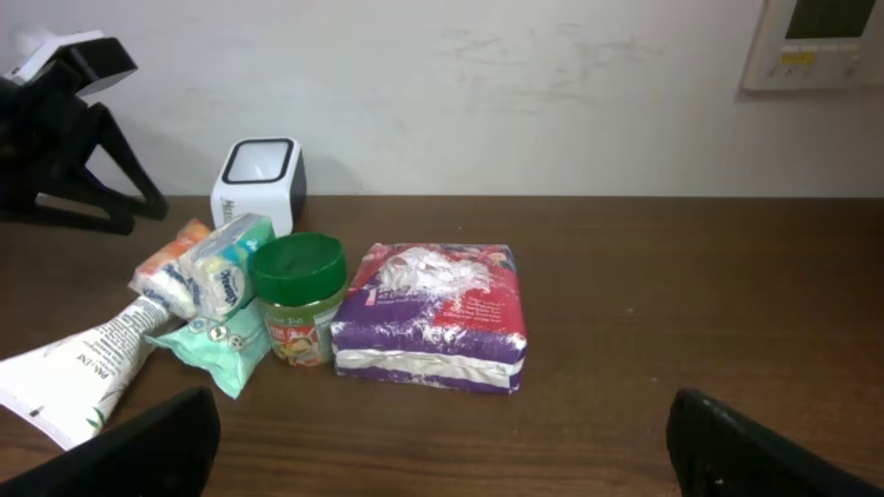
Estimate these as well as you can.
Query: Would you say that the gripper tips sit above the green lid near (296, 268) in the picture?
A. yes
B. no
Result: B.
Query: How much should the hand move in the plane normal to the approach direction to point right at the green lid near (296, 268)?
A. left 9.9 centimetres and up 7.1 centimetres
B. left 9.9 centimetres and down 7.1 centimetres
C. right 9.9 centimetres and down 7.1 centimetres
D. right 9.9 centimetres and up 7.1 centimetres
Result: B.
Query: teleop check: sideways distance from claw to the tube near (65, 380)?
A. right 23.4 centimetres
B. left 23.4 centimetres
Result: B.
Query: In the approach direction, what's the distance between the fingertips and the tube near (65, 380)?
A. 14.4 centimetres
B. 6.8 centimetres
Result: A.
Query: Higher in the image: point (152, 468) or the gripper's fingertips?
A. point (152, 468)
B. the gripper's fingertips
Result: B.
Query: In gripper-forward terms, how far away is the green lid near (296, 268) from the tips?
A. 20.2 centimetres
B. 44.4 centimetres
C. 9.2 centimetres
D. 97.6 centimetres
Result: A.
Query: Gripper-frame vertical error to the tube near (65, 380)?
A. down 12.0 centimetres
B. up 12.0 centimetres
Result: A.
